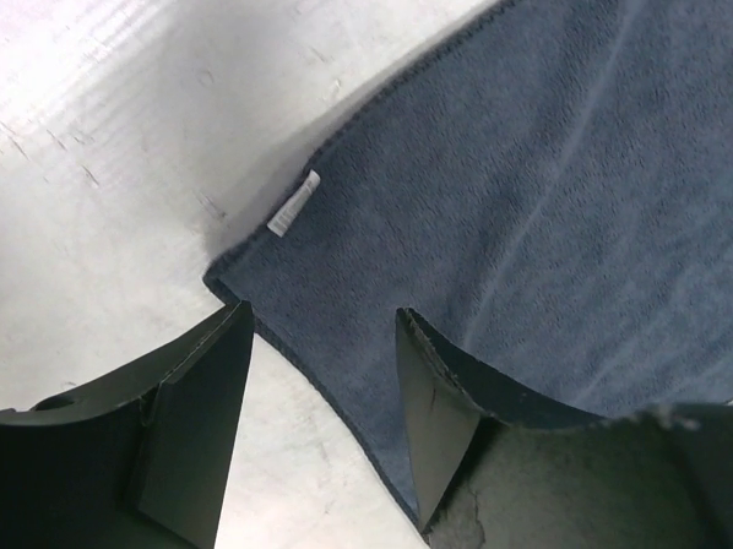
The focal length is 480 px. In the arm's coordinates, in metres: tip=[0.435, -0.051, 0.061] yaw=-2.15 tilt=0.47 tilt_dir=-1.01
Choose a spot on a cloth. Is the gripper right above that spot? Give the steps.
Cloth: pixel (530, 193)
Going straight down, the gripper lands at: (303, 253)
Error right in the picture: about 0.095 m
Error up in the picture: about 0.019 m
Picture right, in the arm's axes = (cos(yaw), sin(yaw)) = (cos(-2.15), sin(-2.15)) = (-0.547, -0.837)
Picture up, in the arm's axes = (-sin(yaw), cos(yaw)) = (0.837, -0.547)
Move = error right * picture right + error up * picture up = 0.095 * (-0.547, -0.837) + 0.019 * (0.837, -0.547) = (-0.036, -0.090) m
Goal = tip + move = (0.435, -0.051) + (-0.036, -0.090) = (0.399, -0.141) m
Length of the move = sqrt((-0.036)^2 + (-0.090)^2) = 0.097 m
Lined up (within 0.02 m)? 0.097 >= 0.02, so no
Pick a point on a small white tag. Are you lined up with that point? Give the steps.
Small white tag: pixel (284, 217)
Going straight down, the gripper lands at: (303, 253)
Error right in the picture: about -0.007 m
Error up in the picture: about 0.016 m
Picture right, in the arm's axes = (cos(yaw), sin(yaw)) = (cos(-2.15), sin(-2.15)) = (-0.547, -0.837)
Picture up, in the arm's axes = (-sin(yaw), cos(yaw)) = (0.837, -0.547)
Move = error right * picture right + error up * picture up = -0.007 * (-0.547, -0.837) + 0.016 * (0.837, -0.547) = (0.017, -0.003) m
Goal = tip + move = (0.435, -0.051) + (0.017, -0.003) = (0.452, -0.054) m
Length of the move = sqrt(0.017^2 + (-0.003)^2) = 0.017 m
Lined up (within 0.02 m)? 0.017 < 0.02, so yes
